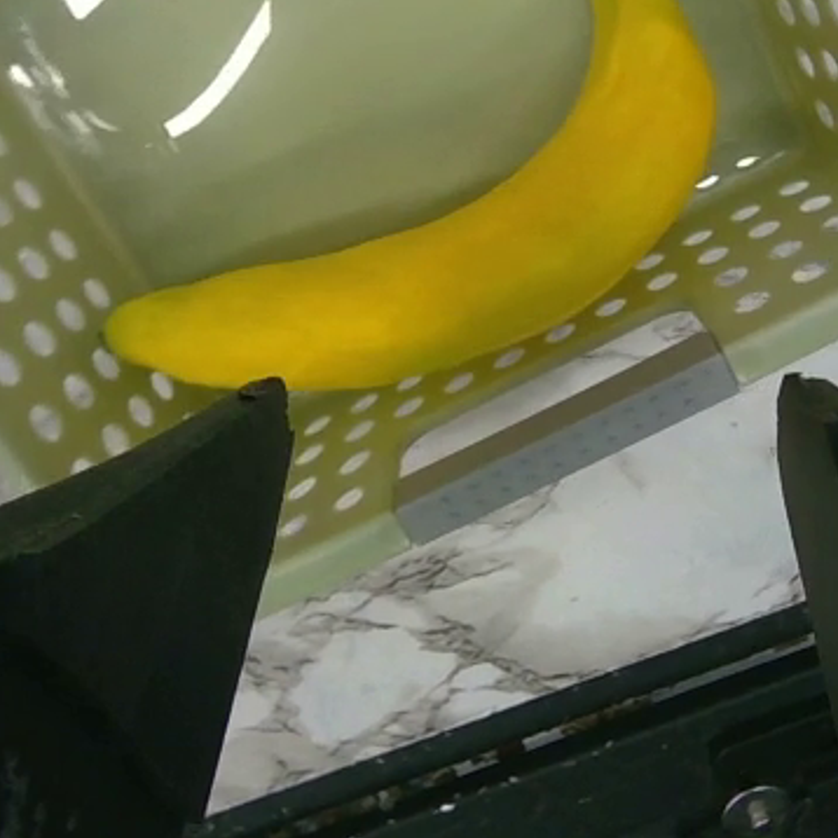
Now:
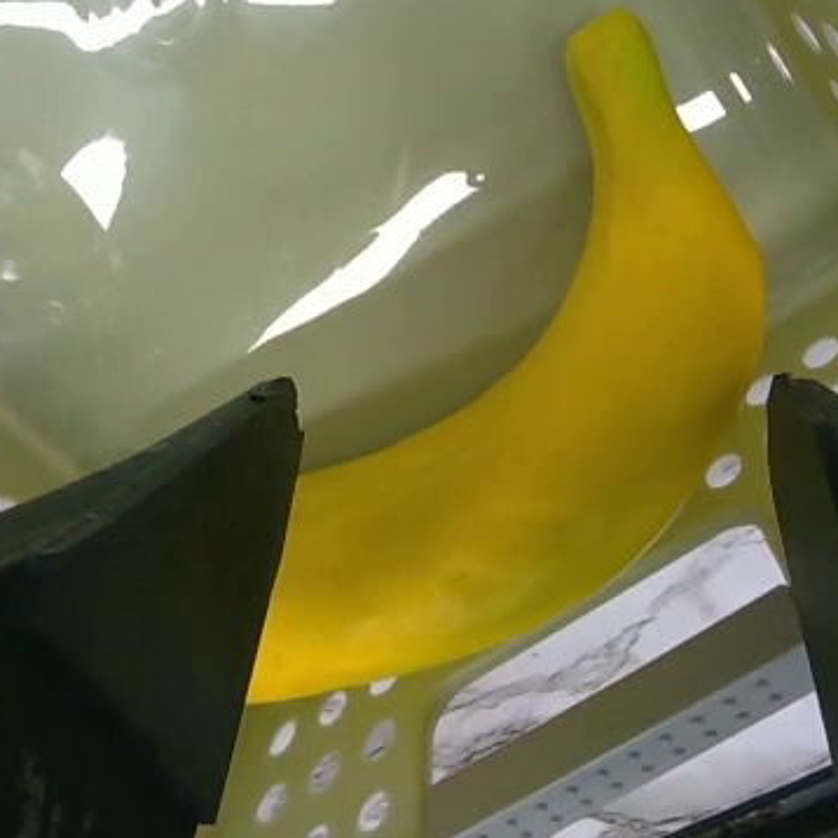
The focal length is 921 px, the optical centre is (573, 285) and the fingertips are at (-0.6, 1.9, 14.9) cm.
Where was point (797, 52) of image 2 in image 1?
out of view
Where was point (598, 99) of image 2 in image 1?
out of view
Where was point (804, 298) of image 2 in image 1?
[733, 185]
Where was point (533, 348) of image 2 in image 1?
[527, 163]
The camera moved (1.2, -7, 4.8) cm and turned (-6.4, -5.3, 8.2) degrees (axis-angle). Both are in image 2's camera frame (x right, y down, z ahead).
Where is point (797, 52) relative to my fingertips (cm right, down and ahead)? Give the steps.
Match in image 1: out of view, so can't triangulate
Estimated depth ≈ 18.1 cm
Right of the camera = (x - centre x) × depth / focal length = (797 - 573) × 18.1 / 921 = 4.4 cm
Down from the camera = (y - centre y) × depth / focal length = (52 - 285) × 18.1 / 921 = -4.6 cm
From the fingertips = (right, down, depth) - fingertips = (4.4, -4.6, 18.1) - (-0.6, 1.9, 14.9) = (5.0, -6.5, 3.2) cm
If I closed now, would that point be between the fingertips? no
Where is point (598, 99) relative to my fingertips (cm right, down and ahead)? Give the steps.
Match in image 1: out of view, so can't triangulate
Estimated depth ≈ 16.2 cm
Right of the camera = (x - centre x) × depth / focal length = (598 - 573) × 16.2 / 921 = 0.4 cm
Down from the camera = (y - centre y) × depth / focal length = (99 - 285) × 16.2 / 921 = -3.3 cm
From the fingertips = (right, down, depth) - fingertips = (0.4, -3.3, 16.2) - (-0.6, 1.9, 14.9) = (1.0, -5.2, 1.3) cm
If I closed now, would that point be between the fingertips? no
